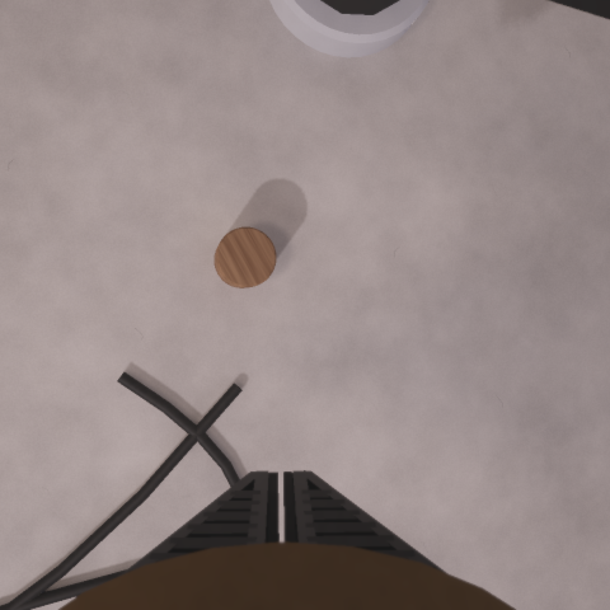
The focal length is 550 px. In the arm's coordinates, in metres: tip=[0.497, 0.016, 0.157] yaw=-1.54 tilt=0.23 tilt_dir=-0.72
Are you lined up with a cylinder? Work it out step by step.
Cylinder: pixel (245, 258)
Where the gripper would land: (228, 385)
Gap right in the picture ≈ 0.008 m
Gap up in the picture ≈ 0.066 m
Picture right, in the arm's axes = (cos(yaw), sin(yaw)) = (cos(-1.54), sin(-1.54)) = (0.031, -1.000)
Picture up, in the arm's axes = (-sin(yaw), cos(yaw)) = (1.000, 0.031)
Move = gap right · picture right + gap up · picture up = 0.008 · (0.031, -1.000) + 0.066 · (1.000, 0.031) = (0.066, -0.006) m
Goal = tip + move = (0.497, 0.016) + (0.066, -0.006) = (0.563, 0.010) m
Distance to move = √(0.066² + (-0.006)²) = 0.066 m
Lined up (within 0.02 m)? 0.066 ≥ 0.02, so no
